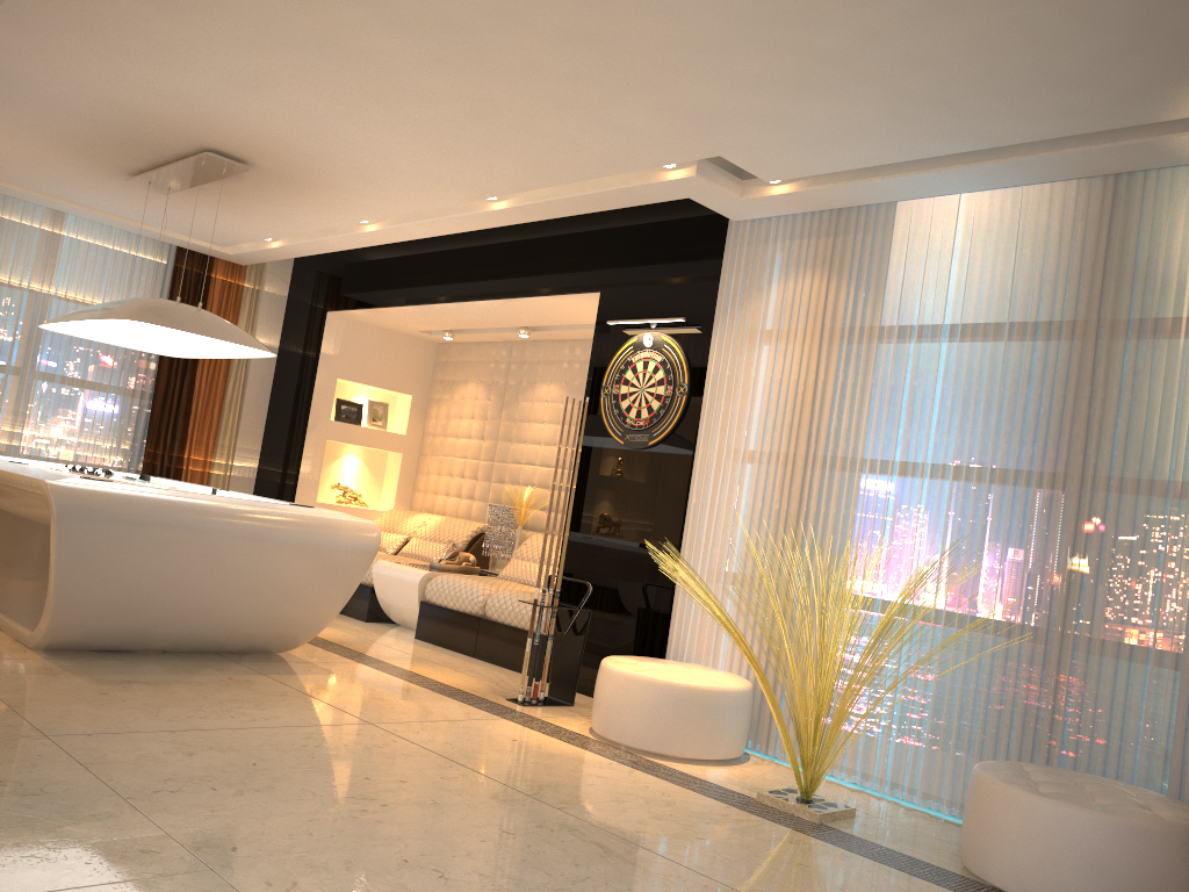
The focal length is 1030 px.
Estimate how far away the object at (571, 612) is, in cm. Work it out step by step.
Endpoints: (578, 579), (558, 632)
Physical size ≈ 29.9 cm
Apparent size = √((578 − 558)² + (632 − 579)²) = 57 px
Depth = focal length × physical size ÷ apparent size = 1030 × 29.9 ÷ 57 = 540.3 cm
